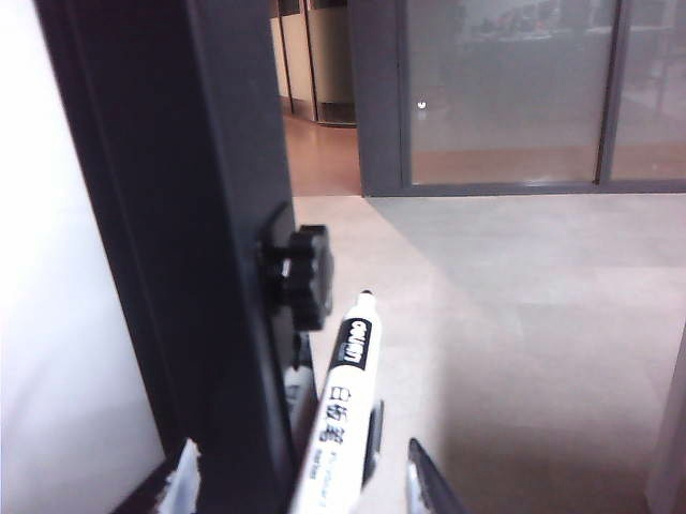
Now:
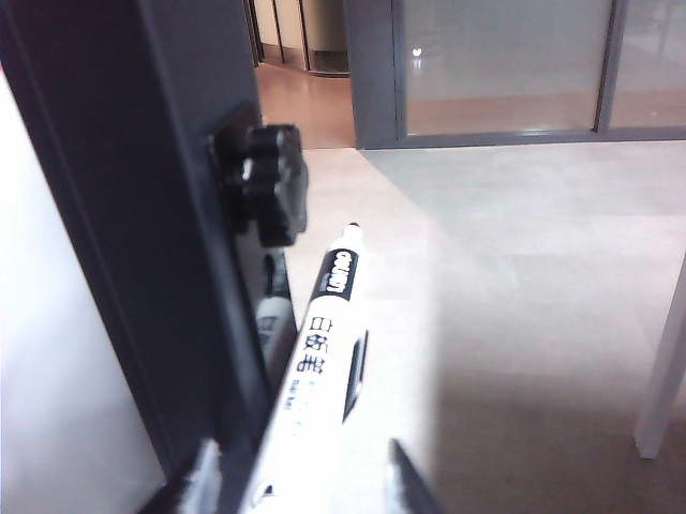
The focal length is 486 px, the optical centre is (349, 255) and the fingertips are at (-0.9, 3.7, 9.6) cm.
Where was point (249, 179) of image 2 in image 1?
[288, 276]
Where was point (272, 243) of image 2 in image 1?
[304, 328]
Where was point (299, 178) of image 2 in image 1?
[328, 273]
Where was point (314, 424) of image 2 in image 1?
[337, 493]
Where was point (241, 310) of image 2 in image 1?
[274, 383]
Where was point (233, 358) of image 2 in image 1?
[266, 428]
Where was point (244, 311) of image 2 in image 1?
[276, 384]
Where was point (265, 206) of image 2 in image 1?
[300, 298]
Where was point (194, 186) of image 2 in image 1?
[244, 282]
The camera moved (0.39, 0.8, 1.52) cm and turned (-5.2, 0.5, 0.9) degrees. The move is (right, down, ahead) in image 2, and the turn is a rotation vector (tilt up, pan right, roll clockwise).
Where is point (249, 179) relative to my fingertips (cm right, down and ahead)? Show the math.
Match in image 1: (288, 276)
Lens distortion: small
Corrected for the turn = (288, 276) rotated by (5.2, -0.5, -0.9) degrees = (284, 233)
Parallax in y = 233 - 179 = 54 px
Pixels from centre = 233 - 255 = -22 px
Depth = (focal length × move down - pixels from centre × move ahead) / parallax = (486 × 0.8 - (-22) × 1.52) / 54 = (388.8 - (-33.44)) / 54 = 422.24 / 54 = 7.8 cm
Right of the camera = (x - centre x) × depth / focal length = (249 - 349) × 7.8 / 486 = -1.6 cm
Down from the camera = (y - centre y) × depth / focal length = (179 - 255) × 7.8 / 486 = -1.2 cm
Offset = (right, down, depth) - fingertips = (-1.6, -1.2, 7.8) - (-0.9, 3.7, 9.6) = (-0.7, -4.9, -1.8) cm
Between the fingers? no
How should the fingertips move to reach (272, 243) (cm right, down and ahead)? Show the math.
Match in image 1: (304, 328)
Lens distortion: small
Corrected for the turn = (304, 328) rotated by (5.2, -0.5, -0.9) degrees = (301, 284)
Parallax in y = 284 - 243 = 41 px
Pixels from centre = 284 - 255 = 29 px
Depth = (focal length × move down - pixels from centre × move ahead) / parallax = (486 × 0.8 - 29 × 1.52) / 41 = (388.8 - 44.08) / 41 = 344.72 / 41 = 8.4 cm
Right of the camera = (x - centre x) × depth / focal length = (272 - 349) × 8.4 / 486 = -1.3 cm
Down from the camera = (y - centre y) × depth / focal length = (243 - 255) × 8.4 / 486 = -0.2 cm
Offset = (right, down, depth) - fingertips = (-1.3, -0.2, 8.4) - (-0.9, 3.7, 9.6) = (-0.4, -3.9, -1.2) cm
Between the fingers? no
